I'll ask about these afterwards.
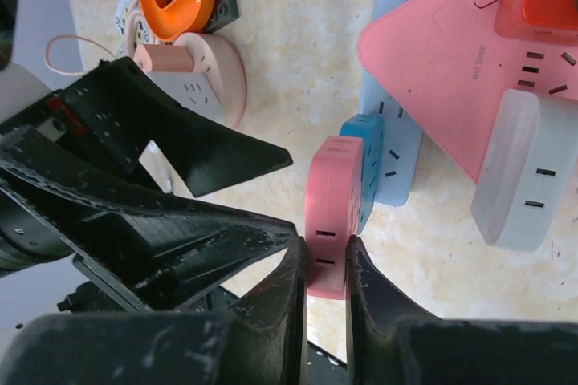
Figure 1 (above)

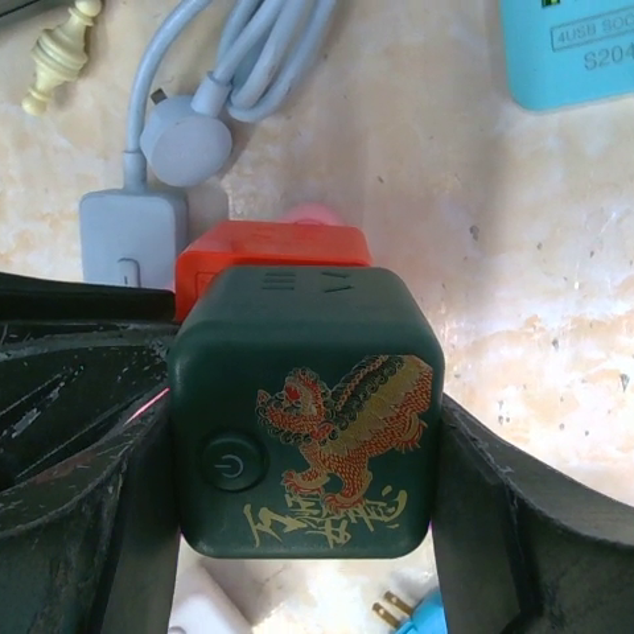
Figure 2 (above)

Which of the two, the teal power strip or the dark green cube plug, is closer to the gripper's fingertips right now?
The dark green cube plug.
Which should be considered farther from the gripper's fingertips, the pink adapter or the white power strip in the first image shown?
The white power strip.
